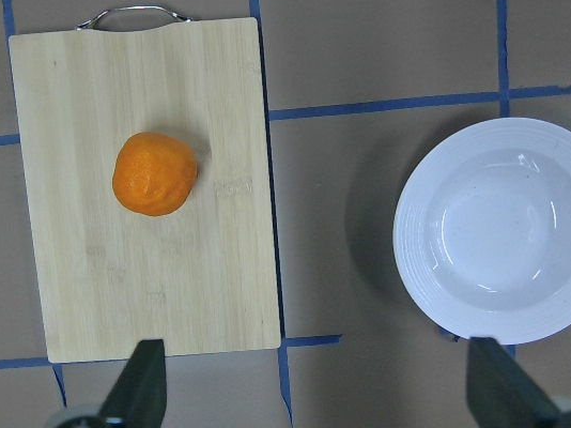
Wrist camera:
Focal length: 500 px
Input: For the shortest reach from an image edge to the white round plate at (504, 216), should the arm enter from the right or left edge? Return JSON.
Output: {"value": "right"}
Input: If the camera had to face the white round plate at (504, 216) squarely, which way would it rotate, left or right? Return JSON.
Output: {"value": "right"}
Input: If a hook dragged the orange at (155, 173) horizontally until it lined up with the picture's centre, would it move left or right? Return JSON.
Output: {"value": "right"}
